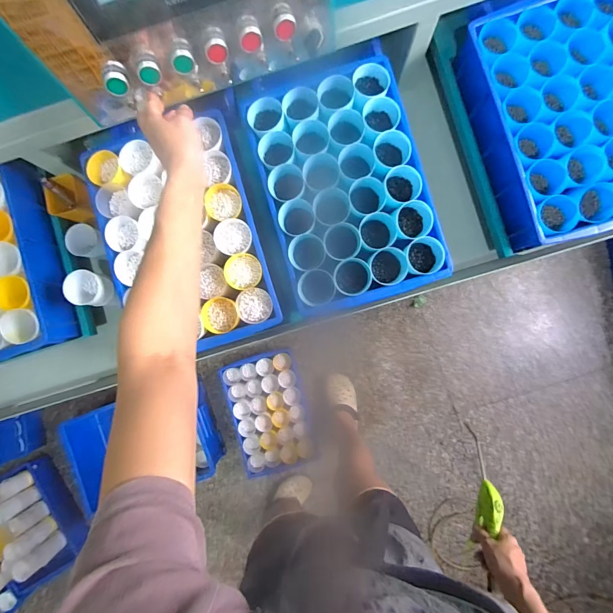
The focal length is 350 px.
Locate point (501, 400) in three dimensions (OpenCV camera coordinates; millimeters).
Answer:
(694, 333, 1227)

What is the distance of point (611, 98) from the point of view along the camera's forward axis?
1.883 feet

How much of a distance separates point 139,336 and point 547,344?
1.384 metres

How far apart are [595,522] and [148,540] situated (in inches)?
62.86

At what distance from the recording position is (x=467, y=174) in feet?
2.373

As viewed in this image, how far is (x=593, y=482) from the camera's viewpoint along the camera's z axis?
47.32 inches

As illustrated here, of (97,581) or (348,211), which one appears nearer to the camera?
(97,581)

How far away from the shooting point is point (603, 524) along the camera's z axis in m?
1.196

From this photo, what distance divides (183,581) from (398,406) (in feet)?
3.769

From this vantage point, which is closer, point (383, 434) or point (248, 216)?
point (248, 216)

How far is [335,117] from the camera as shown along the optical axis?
59.5 cm

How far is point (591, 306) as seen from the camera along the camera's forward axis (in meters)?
1.232

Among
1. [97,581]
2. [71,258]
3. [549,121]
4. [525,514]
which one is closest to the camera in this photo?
[97,581]

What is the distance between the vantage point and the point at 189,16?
395 millimetres

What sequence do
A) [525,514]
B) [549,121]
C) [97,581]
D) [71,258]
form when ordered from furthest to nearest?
1. [525,514]
2. [71,258]
3. [549,121]
4. [97,581]

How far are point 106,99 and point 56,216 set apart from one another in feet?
1.169

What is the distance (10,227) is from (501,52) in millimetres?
936

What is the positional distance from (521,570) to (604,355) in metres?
1.056

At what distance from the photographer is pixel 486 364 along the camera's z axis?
3.894 ft

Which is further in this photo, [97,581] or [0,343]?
[0,343]

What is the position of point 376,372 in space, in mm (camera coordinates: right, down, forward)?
(255, 241, 1266)

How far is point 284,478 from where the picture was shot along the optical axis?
131.8 centimetres

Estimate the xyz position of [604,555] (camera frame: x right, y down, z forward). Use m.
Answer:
(1.026, 0.857, 1.191)
